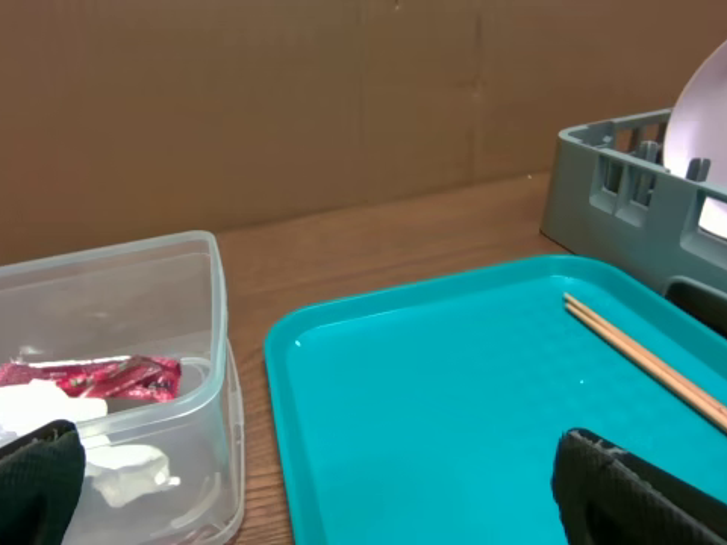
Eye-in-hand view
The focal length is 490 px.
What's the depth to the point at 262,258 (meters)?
0.527
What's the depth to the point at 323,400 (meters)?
0.338
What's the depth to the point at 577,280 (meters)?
0.443
